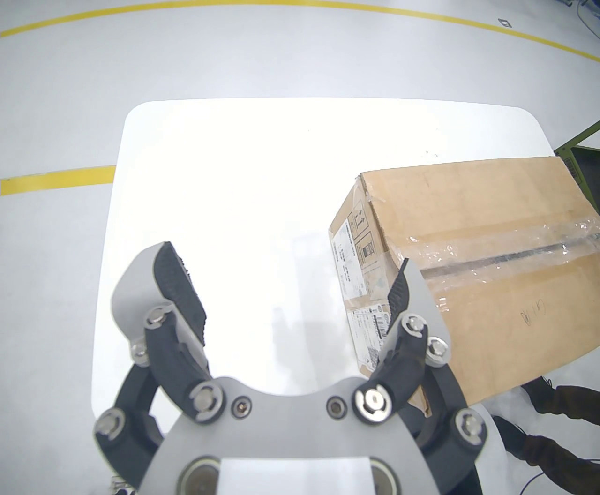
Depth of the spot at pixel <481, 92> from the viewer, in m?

1.443

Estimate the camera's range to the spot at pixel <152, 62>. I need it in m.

1.264

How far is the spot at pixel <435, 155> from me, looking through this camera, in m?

0.465

